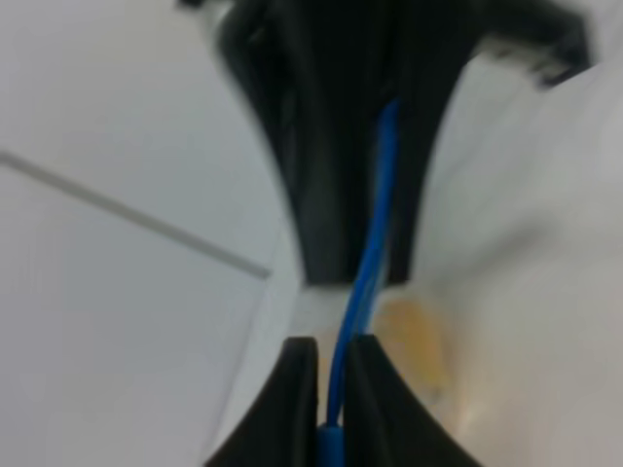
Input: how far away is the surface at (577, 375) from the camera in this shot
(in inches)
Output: Approx. 9.7 in
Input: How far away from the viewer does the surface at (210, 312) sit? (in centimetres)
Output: Approx. 53.9 cm
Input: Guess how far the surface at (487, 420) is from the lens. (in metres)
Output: Approx. 0.274 m
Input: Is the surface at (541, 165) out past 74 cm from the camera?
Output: No
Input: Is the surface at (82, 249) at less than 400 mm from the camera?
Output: No
